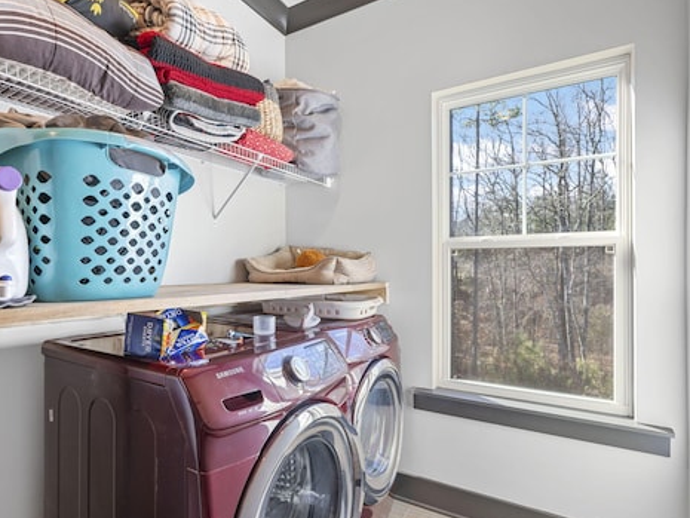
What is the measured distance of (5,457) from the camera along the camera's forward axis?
3.77 ft

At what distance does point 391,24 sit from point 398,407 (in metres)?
1.87

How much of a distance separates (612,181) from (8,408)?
232 cm

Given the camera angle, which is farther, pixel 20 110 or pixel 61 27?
pixel 20 110

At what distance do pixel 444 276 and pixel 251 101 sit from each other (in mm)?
1189

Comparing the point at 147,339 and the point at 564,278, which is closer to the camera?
the point at 147,339

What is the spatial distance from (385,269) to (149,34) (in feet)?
4.66

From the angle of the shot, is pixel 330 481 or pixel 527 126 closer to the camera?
pixel 330 481

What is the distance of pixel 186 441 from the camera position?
902mm

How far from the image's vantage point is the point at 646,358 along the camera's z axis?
1690 millimetres

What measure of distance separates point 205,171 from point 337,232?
0.77 m

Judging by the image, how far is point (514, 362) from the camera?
1975 mm

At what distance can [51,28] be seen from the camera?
3.07 ft

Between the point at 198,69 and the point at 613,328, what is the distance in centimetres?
184

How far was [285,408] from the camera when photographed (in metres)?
1.11

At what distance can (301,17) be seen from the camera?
2.42 m

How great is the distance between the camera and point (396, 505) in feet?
6.71

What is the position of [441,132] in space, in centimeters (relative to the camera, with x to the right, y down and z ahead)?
(45, -60, 213)

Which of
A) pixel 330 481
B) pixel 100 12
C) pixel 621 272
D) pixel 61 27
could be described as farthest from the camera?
pixel 621 272

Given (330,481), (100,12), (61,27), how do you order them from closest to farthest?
(61,27), (100,12), (330,481)

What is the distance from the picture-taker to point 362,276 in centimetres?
204

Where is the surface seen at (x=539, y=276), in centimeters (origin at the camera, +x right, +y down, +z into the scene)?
(83, 8, 195)

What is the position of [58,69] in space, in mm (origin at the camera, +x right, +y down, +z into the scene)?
(-707, -468, 982)
